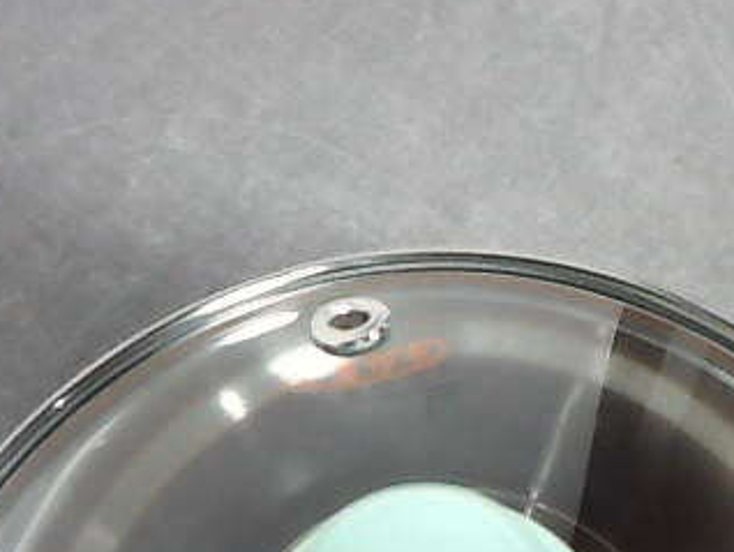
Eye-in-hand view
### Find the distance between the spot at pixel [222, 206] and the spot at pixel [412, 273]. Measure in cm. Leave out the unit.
21.3

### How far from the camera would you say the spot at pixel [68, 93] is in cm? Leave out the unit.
41.4

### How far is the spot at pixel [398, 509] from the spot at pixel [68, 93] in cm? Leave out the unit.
33.5

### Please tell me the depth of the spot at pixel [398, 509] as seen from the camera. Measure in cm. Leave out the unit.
11.6

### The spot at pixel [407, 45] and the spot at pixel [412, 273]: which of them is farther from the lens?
spot at pixel [407, 45]

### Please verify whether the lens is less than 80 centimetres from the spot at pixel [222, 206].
yes

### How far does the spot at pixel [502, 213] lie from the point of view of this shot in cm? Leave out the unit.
37.8

